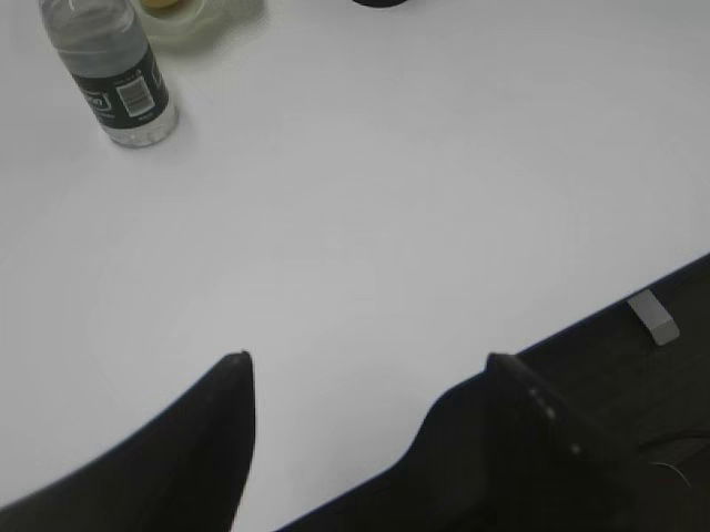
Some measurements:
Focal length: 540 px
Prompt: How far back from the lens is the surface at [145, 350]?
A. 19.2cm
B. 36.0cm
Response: B. 36.0cm

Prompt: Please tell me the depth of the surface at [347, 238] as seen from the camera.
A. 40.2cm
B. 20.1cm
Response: A. 40.2cm

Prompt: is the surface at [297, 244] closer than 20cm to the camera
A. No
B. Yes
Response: A. No

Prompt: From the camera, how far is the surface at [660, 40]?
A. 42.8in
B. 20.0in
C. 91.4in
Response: B. 20.0in

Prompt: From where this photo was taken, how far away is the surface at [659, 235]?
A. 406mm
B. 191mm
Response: A. 406mm

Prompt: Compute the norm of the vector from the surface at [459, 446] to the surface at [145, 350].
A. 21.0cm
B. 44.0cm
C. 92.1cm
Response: A. 21.0cm

